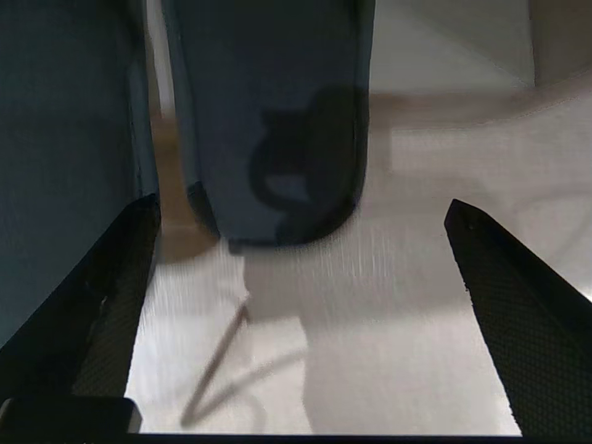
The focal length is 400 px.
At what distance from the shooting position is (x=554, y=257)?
0.917 ft

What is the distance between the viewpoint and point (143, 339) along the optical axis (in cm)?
23.0

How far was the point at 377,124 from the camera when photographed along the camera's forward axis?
25.6 cm

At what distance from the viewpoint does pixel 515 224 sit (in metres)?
0.274

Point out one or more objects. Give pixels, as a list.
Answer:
- slippers (267, 111)
